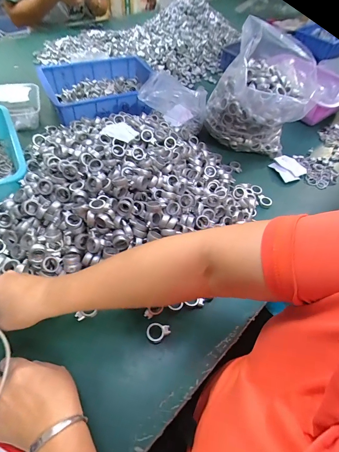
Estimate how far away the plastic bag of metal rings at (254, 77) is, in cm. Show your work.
Opposite edges: (290, 35), (237, 151)
True size ≈ 26.7 cm
Size in pixels = √((290 - 237)² + (151 - 35)²) = 128 px
Focal length ≈ 250 px
Distance = focal length × true size / size in pixels = 250 × 26.7 / 128 = 52.1 cm
